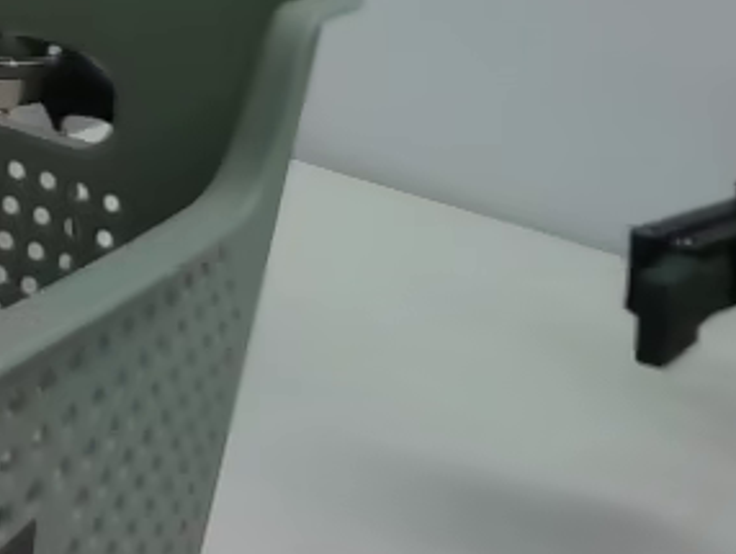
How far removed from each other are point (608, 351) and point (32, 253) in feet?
1.239

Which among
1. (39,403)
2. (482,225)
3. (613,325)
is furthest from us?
(482,225)

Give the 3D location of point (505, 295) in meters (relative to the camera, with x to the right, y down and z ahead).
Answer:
(0.069, 0.009, 0.783)

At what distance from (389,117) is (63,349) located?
68.8 centimetres

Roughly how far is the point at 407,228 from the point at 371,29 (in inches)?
5.33

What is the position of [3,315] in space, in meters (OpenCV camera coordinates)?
(-0.053, 0.006, 0.227)

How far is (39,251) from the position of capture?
42.2cm

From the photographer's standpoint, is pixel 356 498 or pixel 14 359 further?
pixel 356 498

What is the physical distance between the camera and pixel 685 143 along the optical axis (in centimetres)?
87.9

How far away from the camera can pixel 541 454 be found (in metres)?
0.611

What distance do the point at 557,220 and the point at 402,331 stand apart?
0.236 metres

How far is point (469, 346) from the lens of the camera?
27.63 inches

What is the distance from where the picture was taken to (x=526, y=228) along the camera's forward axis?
907 millimetres

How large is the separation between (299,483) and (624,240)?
16.15 inches

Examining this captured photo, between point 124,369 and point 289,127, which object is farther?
point 289,127

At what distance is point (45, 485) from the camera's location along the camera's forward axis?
25.9 centimetres

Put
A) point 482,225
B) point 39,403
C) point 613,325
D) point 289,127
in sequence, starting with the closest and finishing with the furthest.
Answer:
point 39,403 < point 289,127 < point 613,325 < point 482,225

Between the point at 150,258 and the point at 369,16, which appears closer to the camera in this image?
the point at 150,258

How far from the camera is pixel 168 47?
0.389 m

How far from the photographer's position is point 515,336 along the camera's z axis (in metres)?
0.730

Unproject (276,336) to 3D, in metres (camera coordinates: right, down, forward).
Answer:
(-0.039, 0.025, 0.666)

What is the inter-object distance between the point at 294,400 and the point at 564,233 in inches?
13.62

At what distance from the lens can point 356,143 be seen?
0.937m
